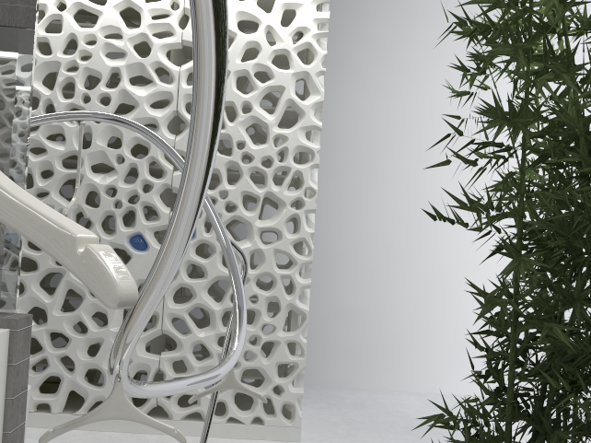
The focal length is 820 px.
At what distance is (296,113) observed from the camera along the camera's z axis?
5976 millimetres

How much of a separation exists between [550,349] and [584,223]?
19.4 inches

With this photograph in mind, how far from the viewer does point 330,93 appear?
795cm

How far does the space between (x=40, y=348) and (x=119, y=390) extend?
443cm

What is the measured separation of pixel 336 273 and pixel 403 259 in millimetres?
673

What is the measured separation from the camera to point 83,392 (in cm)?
560

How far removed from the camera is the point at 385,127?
26.1ft

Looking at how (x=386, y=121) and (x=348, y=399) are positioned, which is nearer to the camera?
(x=348, y=399)

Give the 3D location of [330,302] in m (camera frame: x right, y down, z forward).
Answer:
(0.35, 0.79, 7.90)

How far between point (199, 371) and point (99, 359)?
677 millimetres

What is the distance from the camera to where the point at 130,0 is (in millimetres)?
5649

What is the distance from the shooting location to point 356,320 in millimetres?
7899

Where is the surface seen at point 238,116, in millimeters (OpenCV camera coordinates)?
(-388, -720, 5648)

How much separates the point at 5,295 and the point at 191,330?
2.36m

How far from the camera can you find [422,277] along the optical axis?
7931 mm

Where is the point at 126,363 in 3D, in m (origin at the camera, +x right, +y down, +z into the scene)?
(-0.49, 0.41, 2.37)

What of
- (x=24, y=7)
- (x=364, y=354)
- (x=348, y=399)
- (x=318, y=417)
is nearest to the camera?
(x=24, y=7)

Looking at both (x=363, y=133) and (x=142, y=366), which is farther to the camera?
(x=363, y=133)

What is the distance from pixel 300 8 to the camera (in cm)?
570

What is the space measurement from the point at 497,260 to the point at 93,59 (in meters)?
4.34

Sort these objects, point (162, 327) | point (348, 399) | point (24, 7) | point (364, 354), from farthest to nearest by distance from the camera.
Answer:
point (364, 354)
point (348, 399)
point (162, 327)
point (24, 7)

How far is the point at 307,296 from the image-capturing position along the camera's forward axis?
577 centimetres

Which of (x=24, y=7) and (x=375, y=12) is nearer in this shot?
(x=24, y=7)
